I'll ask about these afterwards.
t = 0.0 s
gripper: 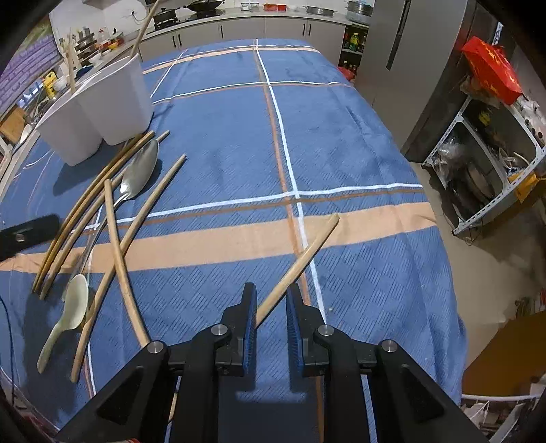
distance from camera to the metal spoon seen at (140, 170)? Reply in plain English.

The distance between the camera and the metal spoon seen at (140, 170) comes out to 15.3 cm.

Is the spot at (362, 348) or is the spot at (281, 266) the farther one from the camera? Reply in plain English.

Comparing the spot at (281, 266) and the spot at (362, 348), the more distant object is the spot at (281, 266).

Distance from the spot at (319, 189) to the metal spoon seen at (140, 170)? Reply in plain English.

The distance from the metal spoon seen at (140, 170) to the spot at (319, 189) is 15.5 cm.

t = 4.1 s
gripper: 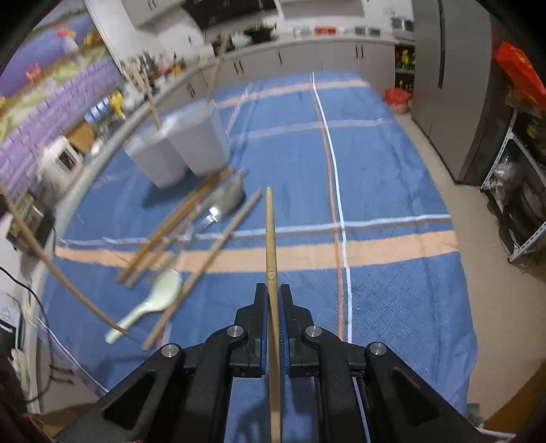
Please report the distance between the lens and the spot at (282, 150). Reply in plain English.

From the lens, the spot at (282, 150) is about 29.3 cm away.

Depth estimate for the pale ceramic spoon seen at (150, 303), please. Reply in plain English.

Measured from the camera, the pale ceramic spoon seen at (150, 303) is 20.8 cm away.

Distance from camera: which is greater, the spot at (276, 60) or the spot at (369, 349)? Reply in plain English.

Depth comparison of the spot at (276, 60) and the spot at (369, 349): the farther is the spot at (276, 60).

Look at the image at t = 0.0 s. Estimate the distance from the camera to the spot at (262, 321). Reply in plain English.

Seen from the camera, the spot at (262, 321) lies at a depth of 12.1 cm.

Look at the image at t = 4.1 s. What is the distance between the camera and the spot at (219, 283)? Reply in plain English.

Along the camera's viewing axis, the spot at (219, 283) is 20.9 cm out.

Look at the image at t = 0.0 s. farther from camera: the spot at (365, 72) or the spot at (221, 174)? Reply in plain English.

Of the spot at (365, 72) and the spot at (221, 174), the more distant from the viewpoint is the spot at (365, 72).

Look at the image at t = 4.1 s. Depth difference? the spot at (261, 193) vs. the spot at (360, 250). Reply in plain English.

The distance from the camera to the spot at (261, 193) minus the distance to the spot at (360, 250) comes out to 7.1 cm.

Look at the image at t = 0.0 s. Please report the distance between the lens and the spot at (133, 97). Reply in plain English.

The distance from the camera to the spot at (133, 97) is 15.0 cm.

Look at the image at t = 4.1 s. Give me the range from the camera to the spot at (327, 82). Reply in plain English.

The estimated depth of the spot at (327, 82) from the camera is 41.1 cm.

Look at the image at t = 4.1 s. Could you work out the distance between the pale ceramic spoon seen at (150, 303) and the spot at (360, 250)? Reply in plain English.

The actual distance between the pale ceramic spoon seen at (150, 303) and the spot at (360, 250) is close to 23.6 cm.

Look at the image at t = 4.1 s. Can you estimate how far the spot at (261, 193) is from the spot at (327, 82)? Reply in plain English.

distance from the spot at (327, 82) to the spot at (261, 193) is roughly 39.9 cm

